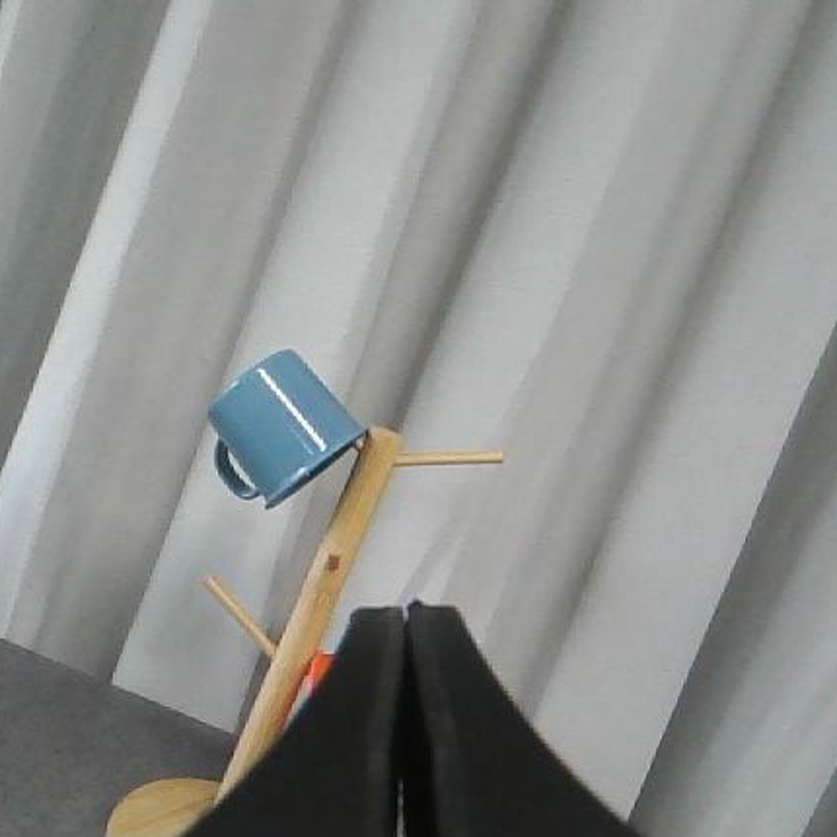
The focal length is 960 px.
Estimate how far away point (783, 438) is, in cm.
67.4
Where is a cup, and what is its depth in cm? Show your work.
Pixel: (281, 427)
Opposite edges: (230, 384), (313, 476)
Size in pixels = √((313 − 230)² + (476 − 384)²) = 124 px
Physical size ≈ 7.0 cm
Depth = focal length × physical size ÷ size in pixels = 960 × 7.0 ÷ 124 = 54.2 cm
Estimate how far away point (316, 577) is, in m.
0.562
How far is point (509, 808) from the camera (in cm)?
7.1
